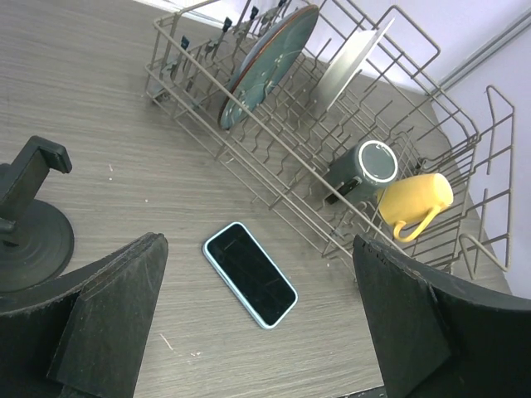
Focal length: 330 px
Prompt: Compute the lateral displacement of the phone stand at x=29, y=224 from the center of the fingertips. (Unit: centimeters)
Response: 26.1 cm to the left

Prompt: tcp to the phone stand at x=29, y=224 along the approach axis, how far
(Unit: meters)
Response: 0.131 m

